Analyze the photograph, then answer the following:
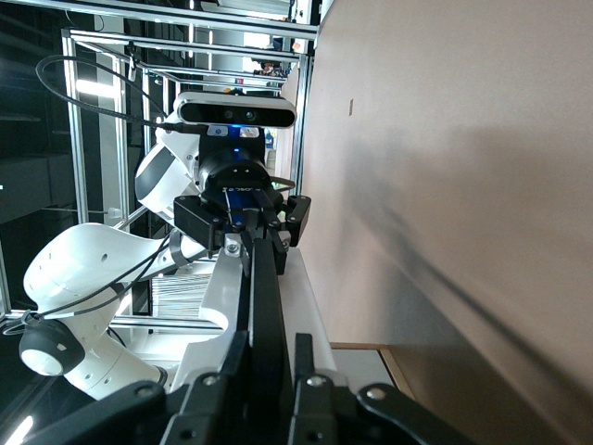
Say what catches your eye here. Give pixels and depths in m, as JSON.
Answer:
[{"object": "bar", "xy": [264, 298], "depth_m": 0.171}]

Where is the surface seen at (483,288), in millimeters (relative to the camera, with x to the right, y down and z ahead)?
(129, 45, 249)

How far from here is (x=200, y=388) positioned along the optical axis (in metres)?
0.114

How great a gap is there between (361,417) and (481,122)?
0.774 feet

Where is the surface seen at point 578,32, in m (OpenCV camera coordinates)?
(0.145, -0.099, 0.185)

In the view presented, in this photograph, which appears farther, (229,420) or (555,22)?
(555,22)

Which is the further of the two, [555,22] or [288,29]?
[288,29]

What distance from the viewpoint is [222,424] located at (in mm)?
100

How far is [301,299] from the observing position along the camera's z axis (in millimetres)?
221

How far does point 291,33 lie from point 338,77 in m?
0.595

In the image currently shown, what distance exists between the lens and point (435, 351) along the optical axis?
30.9 cm

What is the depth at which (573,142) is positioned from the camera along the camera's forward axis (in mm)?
183

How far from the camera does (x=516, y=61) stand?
0.229 m

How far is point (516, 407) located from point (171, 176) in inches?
15.70

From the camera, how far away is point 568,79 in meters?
0.189

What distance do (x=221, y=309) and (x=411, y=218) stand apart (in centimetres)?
23.6

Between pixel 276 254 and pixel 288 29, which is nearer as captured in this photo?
pixel 276 254

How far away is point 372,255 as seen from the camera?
49.8cm
